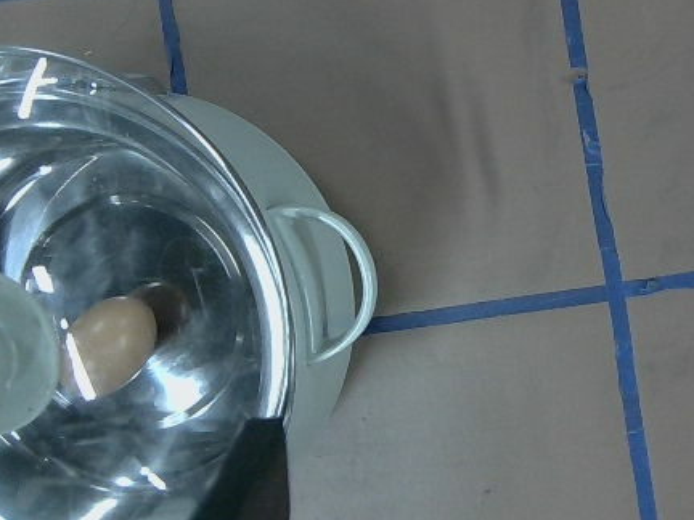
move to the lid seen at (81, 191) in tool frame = left 21.6 centimetres, then up 1.3 centimetres, then forward 25.0 centimetres
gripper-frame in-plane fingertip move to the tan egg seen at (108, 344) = left 18.9 centimetres, then down 6.1 centimetres
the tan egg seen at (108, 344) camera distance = 38.3 centimetres
